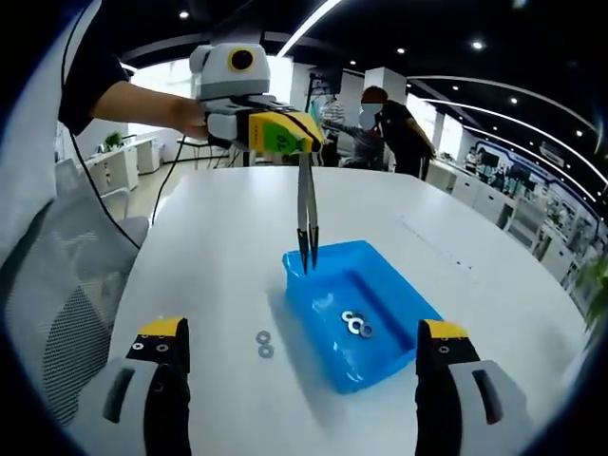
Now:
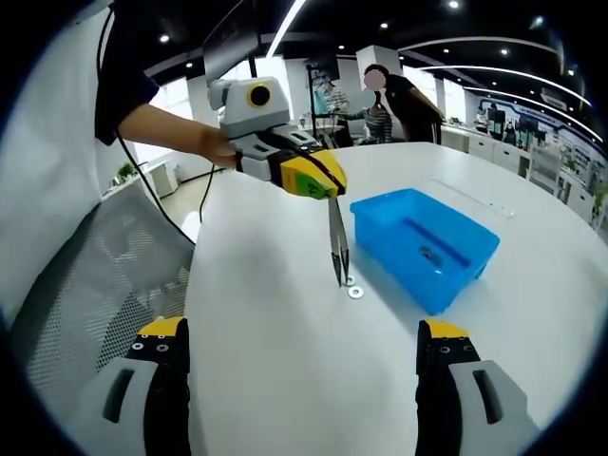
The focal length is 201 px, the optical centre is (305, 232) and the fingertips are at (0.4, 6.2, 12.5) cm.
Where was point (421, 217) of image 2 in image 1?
[367, 274]
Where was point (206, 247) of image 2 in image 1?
[149, 254]
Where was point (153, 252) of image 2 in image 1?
[97, 255]
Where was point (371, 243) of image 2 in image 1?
[299, 299]
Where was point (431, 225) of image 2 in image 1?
[376, 286]
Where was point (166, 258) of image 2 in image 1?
[108, 263]
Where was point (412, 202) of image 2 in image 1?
[361, 256]
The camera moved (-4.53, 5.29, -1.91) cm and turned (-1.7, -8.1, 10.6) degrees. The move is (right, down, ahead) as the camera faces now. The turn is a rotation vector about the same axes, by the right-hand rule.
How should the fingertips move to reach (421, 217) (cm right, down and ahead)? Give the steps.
Match in image 1: (367, 274)
Lens distortion: too large to triangulate
Depth by eye: about 26.9 cm
Right of the camera: about 17.6 cm
Down from the camera: about -2.3 cm
Offset = (right, down, depth) - fingertips = (17.6, -2.3, 26.9) - (0.4, 6.2, 12.5) = (17.2, -8.5, 14.4) cm
Would the fingertips close on that exact spot? no
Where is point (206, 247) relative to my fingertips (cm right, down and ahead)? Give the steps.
Match in image 1: (149, 254)
Lens distortion: too large to triangulate
Depth by eye: about 30.5 cm
Right of the camera: about -16.5 cm
Down from the camera: about 2.5 cm
Offset = (right, down, depth) - fingertips = (-16.5, 2.5, 30.5) - (0.4, 6.2, 12.5) = (-16.9, -3.7, 18.0) cm
Would the fingertips close on that exact spot? no
